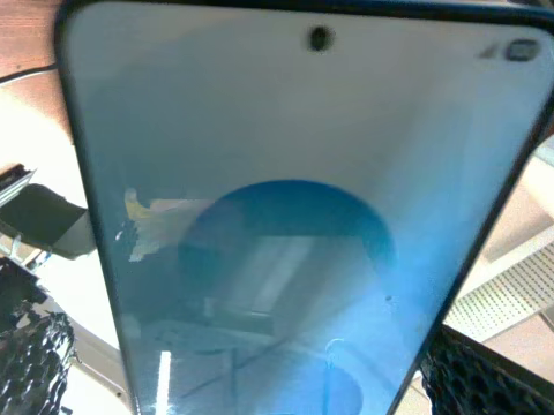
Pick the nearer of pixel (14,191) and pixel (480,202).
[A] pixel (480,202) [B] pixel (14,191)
A
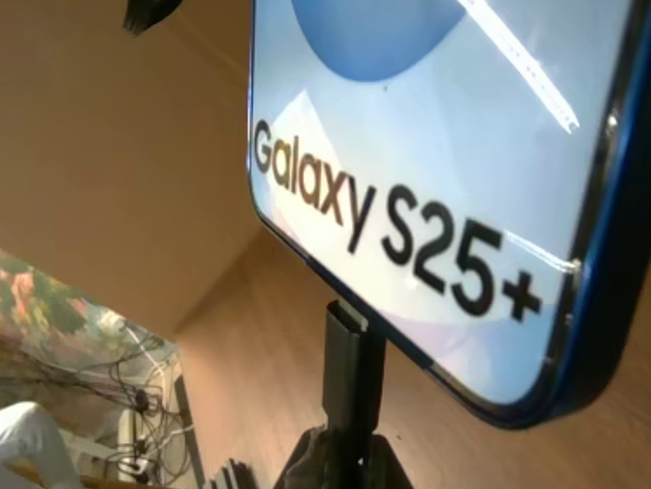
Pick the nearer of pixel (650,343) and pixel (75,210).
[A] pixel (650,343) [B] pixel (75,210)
A
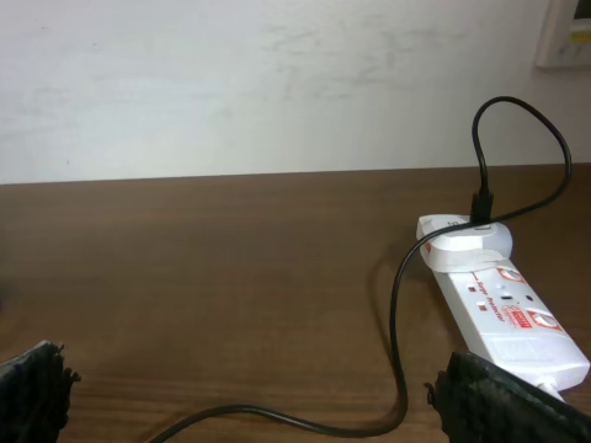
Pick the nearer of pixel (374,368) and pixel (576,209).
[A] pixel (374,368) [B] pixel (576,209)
A
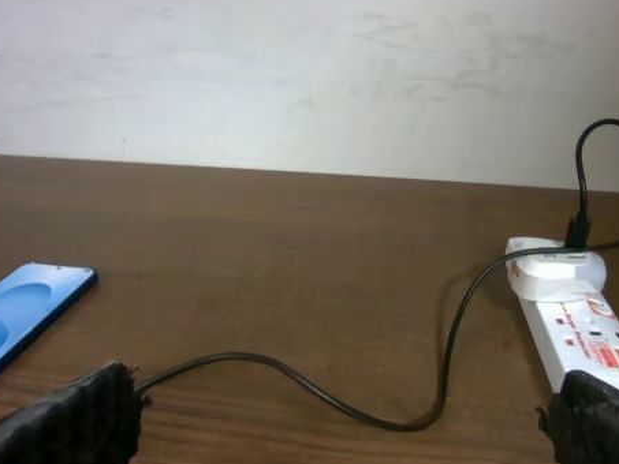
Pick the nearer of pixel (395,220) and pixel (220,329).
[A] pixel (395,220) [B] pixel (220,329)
B
